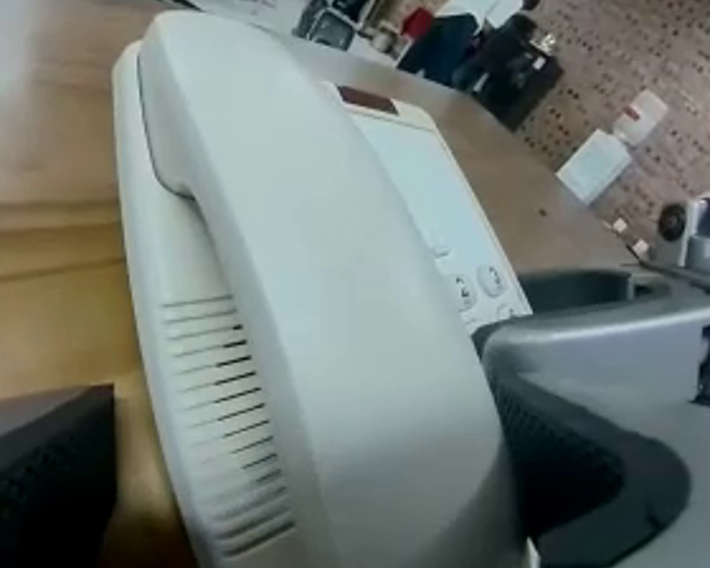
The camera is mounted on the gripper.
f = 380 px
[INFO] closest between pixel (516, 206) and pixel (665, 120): pixel (516, 206)
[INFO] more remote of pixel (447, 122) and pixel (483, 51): pixel (483, 51)
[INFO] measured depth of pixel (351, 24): 2.23 m
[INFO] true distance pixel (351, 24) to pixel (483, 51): 0.95 m
